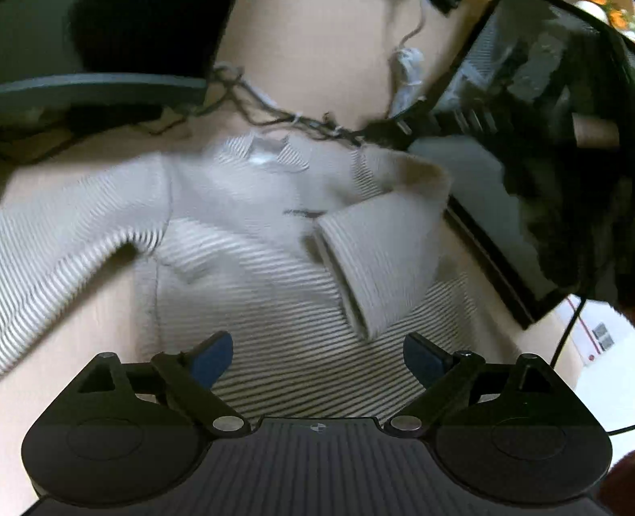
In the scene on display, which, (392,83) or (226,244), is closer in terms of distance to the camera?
(226,244)

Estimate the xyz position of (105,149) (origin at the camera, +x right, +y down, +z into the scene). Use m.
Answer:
(-0.202, -0.105, 0.222)

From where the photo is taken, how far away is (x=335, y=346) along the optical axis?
0.604 feet

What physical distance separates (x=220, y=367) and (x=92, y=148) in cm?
25.2

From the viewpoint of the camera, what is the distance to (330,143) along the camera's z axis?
1.411 feet

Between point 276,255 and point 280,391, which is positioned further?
point 276,255

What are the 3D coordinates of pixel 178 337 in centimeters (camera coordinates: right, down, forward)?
(-7.4, 4.2, 14.4)

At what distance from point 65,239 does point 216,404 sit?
17.2cm

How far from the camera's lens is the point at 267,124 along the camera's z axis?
36.2 centimetres

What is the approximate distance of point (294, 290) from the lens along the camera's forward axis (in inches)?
7.83

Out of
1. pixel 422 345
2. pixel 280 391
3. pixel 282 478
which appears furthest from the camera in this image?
pixel 280 391

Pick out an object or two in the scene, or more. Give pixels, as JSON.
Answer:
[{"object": "dark monitor", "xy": [530, 166]}]

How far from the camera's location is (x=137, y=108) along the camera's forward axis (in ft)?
0.82

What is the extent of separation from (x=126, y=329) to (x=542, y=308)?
0.42 m

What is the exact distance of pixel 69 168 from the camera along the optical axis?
0.615ft

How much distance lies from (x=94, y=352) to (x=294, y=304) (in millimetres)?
127

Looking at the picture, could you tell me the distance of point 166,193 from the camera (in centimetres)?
21.8

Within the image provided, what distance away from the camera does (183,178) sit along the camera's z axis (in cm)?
23.9
